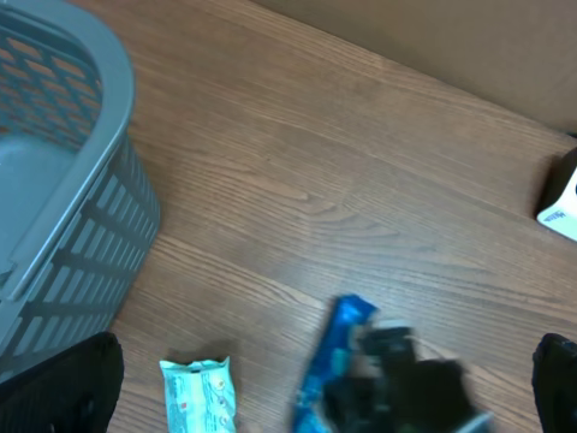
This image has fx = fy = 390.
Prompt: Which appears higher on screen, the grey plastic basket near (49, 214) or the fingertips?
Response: The grey plastic basket near (49, 214)

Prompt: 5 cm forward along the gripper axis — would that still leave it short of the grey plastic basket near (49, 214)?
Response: Yep

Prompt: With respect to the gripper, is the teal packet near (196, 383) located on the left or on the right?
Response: left

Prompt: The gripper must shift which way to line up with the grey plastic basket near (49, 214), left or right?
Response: left

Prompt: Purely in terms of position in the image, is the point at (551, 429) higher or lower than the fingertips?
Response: Lower

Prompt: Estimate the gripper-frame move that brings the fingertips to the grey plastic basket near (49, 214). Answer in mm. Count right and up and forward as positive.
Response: [-153, -21, 124]

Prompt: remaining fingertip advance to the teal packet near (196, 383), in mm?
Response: 222

